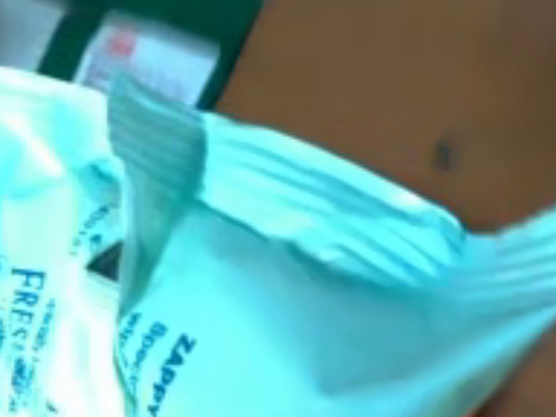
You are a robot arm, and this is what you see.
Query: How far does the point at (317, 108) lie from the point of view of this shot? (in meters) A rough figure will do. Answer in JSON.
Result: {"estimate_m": 0.42}
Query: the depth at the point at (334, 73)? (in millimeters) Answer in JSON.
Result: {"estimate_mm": 421}
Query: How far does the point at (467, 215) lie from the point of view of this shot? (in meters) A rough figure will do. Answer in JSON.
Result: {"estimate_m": 0.39}
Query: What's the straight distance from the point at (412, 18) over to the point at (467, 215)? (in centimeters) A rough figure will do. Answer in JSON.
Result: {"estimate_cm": 9}
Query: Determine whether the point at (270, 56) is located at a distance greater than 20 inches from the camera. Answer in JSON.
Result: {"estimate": false}
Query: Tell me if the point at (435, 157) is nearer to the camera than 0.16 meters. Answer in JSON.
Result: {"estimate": false}
